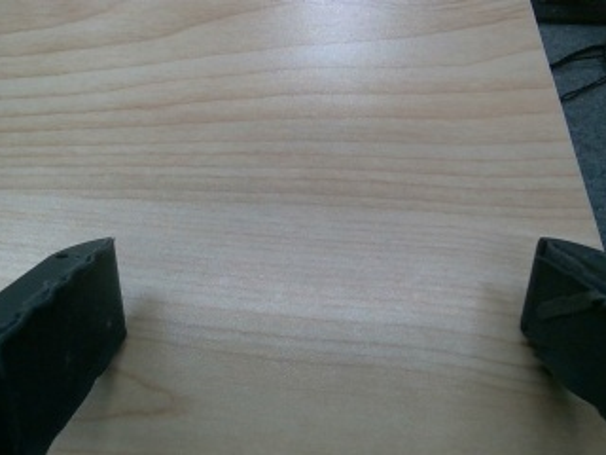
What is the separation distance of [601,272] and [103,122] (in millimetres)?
133

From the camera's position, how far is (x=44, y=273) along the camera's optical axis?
71mm

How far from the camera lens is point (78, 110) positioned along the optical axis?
128 millimetres

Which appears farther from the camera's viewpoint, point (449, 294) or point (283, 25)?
point (283, 25)

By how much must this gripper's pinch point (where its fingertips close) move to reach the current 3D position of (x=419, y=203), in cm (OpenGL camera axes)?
(2.8, 1.5, -0.4)

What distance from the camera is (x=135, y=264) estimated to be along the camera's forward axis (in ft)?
0.35

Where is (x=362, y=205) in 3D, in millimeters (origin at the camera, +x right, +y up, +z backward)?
(17, 6, -116)

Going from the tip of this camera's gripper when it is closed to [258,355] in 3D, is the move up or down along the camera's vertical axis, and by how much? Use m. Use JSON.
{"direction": "down", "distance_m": 0.023}

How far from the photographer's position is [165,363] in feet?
0.31

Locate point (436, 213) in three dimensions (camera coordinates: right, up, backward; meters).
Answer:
(0.037, 0.004, -0.116)

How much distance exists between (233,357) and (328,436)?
2.8 cm

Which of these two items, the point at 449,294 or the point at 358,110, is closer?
the point at 449,294

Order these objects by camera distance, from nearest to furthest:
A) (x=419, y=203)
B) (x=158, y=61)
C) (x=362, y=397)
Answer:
1. (x=362, y=397)
2. (x=419, y=203)
3. (x=158, y=61)

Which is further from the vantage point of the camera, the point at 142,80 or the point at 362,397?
the point at 142,80

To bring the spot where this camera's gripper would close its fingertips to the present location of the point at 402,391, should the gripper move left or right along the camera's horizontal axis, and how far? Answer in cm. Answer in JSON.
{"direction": "right", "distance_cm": 1.9}

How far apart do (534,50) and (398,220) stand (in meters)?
0.08

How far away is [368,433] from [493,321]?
0.124 feet

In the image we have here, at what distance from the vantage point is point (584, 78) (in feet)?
3.63

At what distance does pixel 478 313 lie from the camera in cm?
9.7

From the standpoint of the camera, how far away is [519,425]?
8.5 centimetres

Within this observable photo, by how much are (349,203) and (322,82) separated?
0.04 metres

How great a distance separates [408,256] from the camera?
4.35 inches

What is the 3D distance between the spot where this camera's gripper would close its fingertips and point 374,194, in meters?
0.02

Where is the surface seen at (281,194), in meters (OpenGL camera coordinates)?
(-0.006, 0.009, -0.117)

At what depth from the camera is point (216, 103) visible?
0.13 m

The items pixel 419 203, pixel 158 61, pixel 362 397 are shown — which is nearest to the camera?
pixel 362 397

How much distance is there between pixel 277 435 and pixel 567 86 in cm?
129.3
